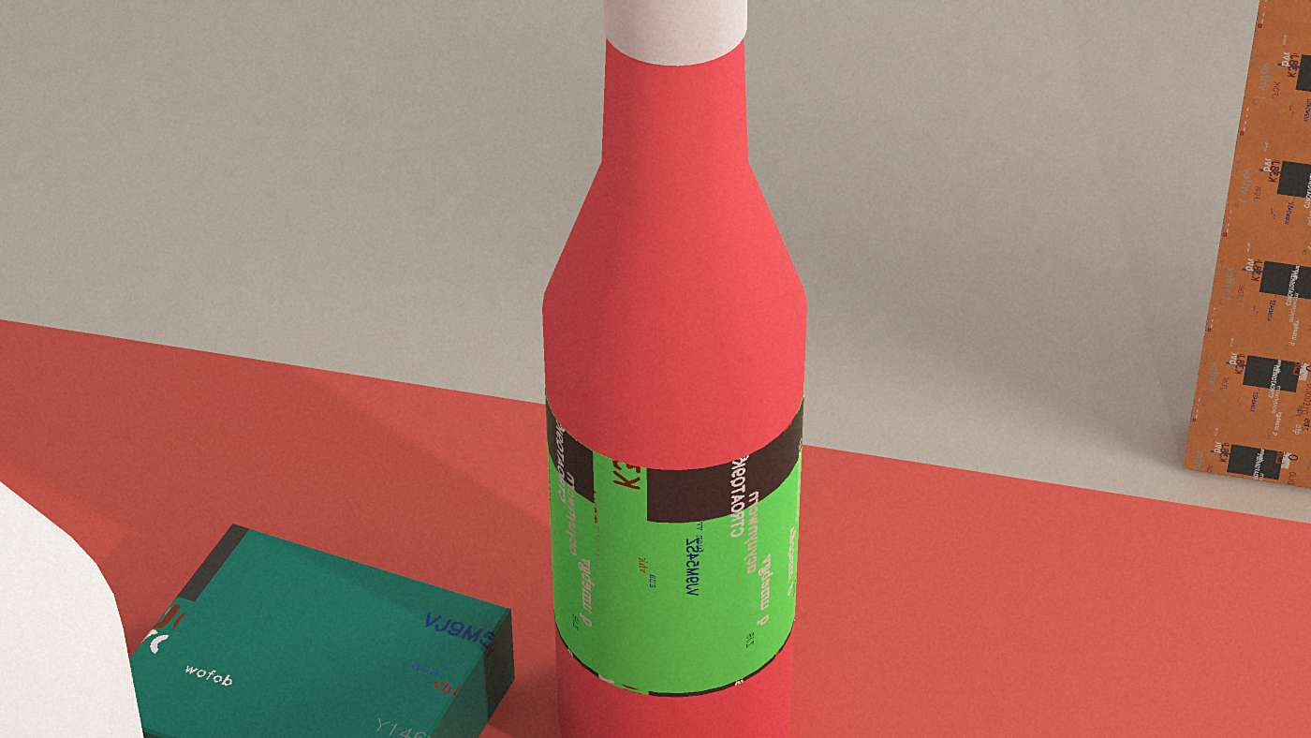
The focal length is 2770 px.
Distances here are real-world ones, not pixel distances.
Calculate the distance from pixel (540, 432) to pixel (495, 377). They're about 1.34 m apart.
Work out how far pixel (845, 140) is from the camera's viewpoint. That's 2.37 m.
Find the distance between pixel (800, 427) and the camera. Somewhere near 0.64 m.
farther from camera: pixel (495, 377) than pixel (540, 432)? yes
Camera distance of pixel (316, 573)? Roughly 0.72 m.
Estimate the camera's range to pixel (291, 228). Depth: 2.28 m.
